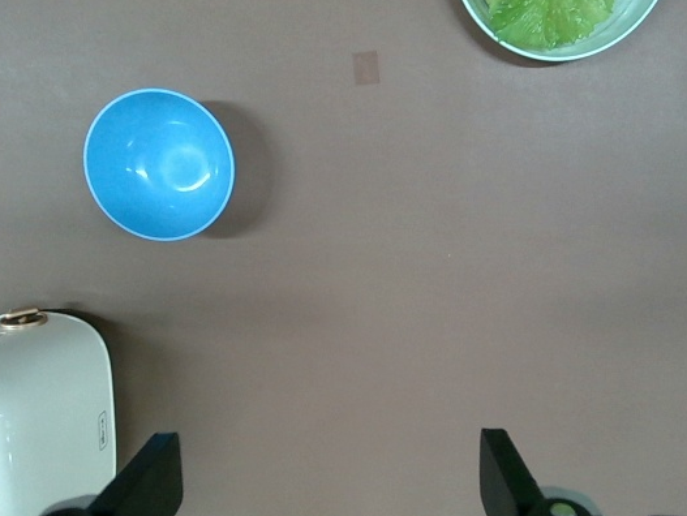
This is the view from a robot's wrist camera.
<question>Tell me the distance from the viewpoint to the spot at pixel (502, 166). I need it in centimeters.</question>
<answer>49.2 centimetres</answer>
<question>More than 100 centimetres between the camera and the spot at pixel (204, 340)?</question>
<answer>no</answer>
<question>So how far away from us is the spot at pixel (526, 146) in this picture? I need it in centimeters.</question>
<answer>48.6 centimetres</answer>
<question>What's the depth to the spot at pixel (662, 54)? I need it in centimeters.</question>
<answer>46.0 centimetres</answer>
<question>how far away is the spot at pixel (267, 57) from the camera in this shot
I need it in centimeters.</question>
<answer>48.2 centimetres</answer>
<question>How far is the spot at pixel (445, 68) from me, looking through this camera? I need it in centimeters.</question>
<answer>47.4 centimetres</answer>
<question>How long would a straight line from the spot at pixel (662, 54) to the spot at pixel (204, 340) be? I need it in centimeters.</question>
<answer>54.1 centimetres</answer>
